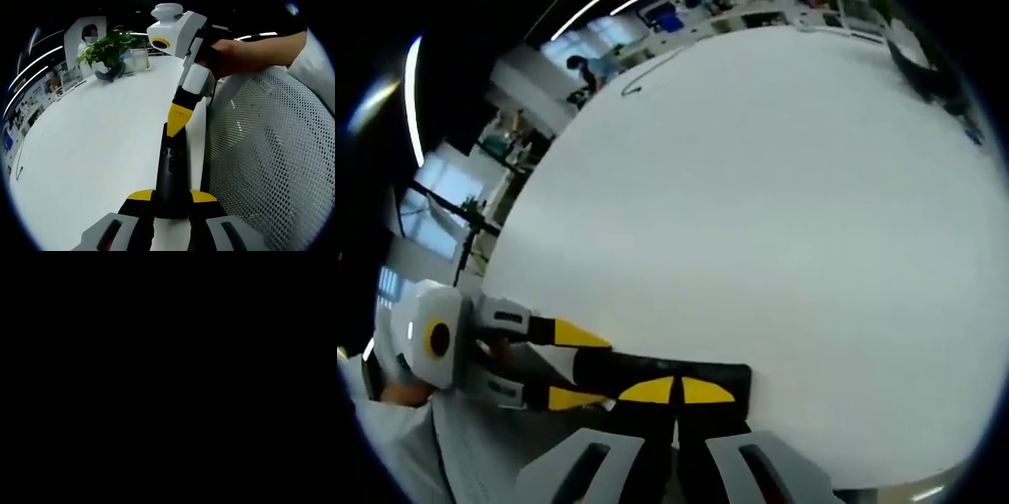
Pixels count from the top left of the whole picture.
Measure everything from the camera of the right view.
Which is at less depth: the remote at (652, 365) or the point at (629, 207)?
The remote at (652, 365)
Which object lies further away from the lens, the point at (686, 191) or the point at (742, 446)?
The point at (686, 191)
Taking 30 cm as the threshold, is the point at (717, 212) beyond it from the camera? Write 1 for yes and 0 for no.
0
